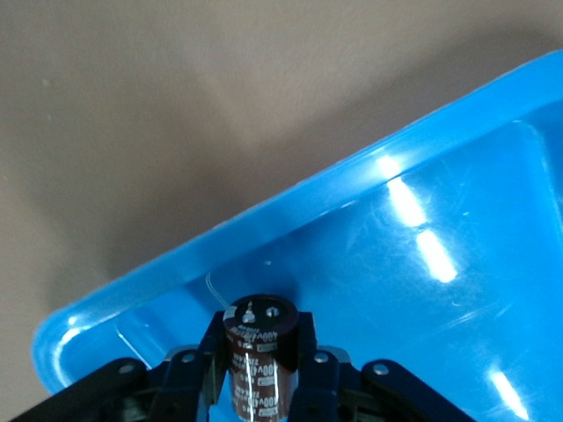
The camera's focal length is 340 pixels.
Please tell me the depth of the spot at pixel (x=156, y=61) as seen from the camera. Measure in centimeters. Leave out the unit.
12.9

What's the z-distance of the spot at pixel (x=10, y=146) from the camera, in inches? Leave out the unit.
5.6

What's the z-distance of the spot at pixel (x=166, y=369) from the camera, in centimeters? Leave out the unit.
11.7

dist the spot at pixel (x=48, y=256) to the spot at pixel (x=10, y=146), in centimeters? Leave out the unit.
5.3

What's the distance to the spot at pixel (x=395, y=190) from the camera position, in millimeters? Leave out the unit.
143

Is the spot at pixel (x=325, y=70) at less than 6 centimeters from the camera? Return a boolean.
False

